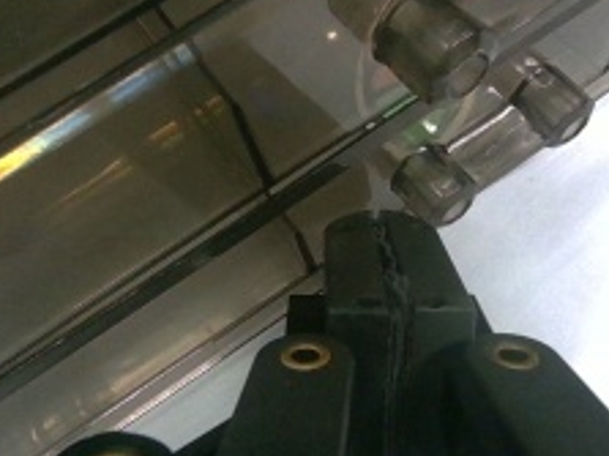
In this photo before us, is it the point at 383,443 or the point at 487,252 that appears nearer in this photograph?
the point at 383,443

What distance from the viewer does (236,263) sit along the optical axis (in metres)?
0.09

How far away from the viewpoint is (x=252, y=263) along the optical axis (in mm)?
85

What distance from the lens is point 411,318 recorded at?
0.07m

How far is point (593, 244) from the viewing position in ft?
0.35

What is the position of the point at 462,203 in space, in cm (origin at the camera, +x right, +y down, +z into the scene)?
(2.4, -0.4, 8.9)

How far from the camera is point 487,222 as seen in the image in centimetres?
11.4

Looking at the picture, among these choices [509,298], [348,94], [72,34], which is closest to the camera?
[72,34]

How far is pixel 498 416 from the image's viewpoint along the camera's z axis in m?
0.06

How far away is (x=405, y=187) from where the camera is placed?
0.09 meters

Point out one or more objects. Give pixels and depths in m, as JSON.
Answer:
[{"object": "box", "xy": [15, 189], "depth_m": 0.059}]

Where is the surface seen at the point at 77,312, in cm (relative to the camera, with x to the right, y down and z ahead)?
(-3.0, 1.1, 8.0)

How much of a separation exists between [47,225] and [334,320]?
0.116ft

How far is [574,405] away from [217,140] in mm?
49

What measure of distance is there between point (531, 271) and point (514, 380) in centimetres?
4.8

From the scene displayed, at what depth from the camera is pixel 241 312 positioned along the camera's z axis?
0.09m

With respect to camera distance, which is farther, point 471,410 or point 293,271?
point 293,271

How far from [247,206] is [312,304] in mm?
16
